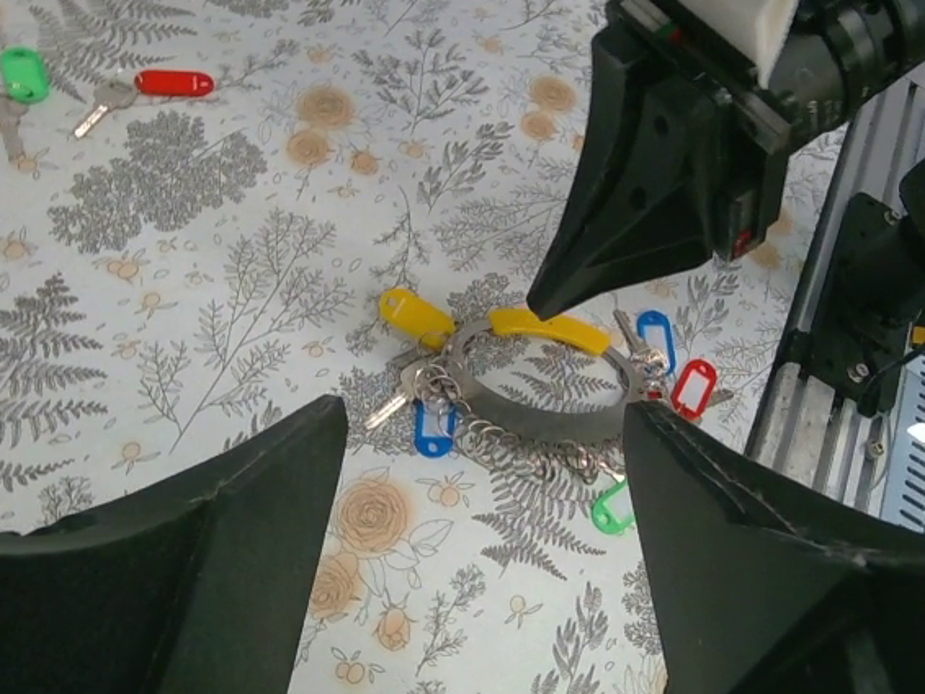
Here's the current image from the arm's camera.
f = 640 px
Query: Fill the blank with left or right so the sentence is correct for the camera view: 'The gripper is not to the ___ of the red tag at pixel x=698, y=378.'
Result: Right
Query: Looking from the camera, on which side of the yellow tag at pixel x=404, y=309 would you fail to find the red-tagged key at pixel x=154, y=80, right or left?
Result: Right
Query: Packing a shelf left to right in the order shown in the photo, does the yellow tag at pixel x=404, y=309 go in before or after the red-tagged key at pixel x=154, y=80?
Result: After
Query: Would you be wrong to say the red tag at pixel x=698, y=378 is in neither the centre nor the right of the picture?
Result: Yes
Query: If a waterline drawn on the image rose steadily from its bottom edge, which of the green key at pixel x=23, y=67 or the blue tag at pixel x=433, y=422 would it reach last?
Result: The green key
